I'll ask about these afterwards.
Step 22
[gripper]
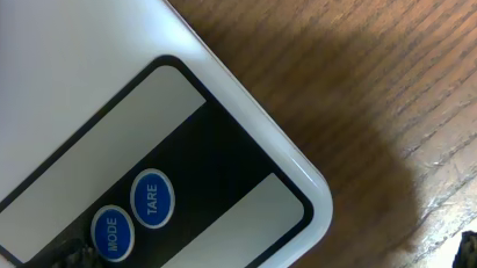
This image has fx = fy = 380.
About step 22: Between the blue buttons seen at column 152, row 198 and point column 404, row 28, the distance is 8.2 centimetres.
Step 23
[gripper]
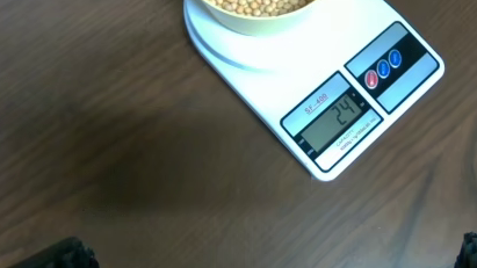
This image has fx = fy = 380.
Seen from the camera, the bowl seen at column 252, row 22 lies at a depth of 26.0 centimetres.
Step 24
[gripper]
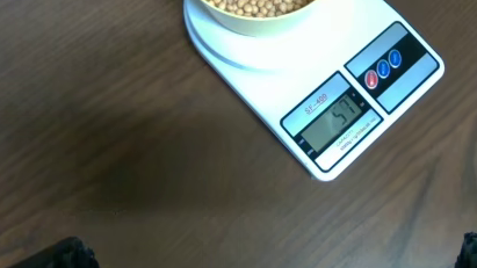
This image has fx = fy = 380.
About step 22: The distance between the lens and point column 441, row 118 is 10.3 centimetres.
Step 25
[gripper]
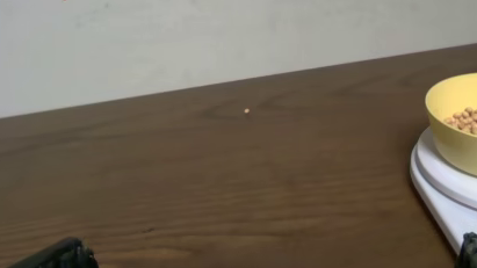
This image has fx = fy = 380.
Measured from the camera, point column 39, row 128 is 57.4 centimetres away.
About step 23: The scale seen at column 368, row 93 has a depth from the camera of 30.0 centimetres.
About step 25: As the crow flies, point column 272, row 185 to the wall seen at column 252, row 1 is 30.6 centimetres.
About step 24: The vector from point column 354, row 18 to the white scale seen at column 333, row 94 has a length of 7.3 centimetres.
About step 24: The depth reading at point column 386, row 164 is 29.9 centimetres.
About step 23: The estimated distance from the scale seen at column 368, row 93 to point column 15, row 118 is 29.6 centimetres.
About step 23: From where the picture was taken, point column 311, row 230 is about 29.0 centimetres away.
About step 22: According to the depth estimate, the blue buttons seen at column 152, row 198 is 9.5 centimetres from the camera.
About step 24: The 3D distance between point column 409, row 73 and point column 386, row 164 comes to 7.9 centimetres.
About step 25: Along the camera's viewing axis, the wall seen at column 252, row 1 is 55.7 centimetres out.
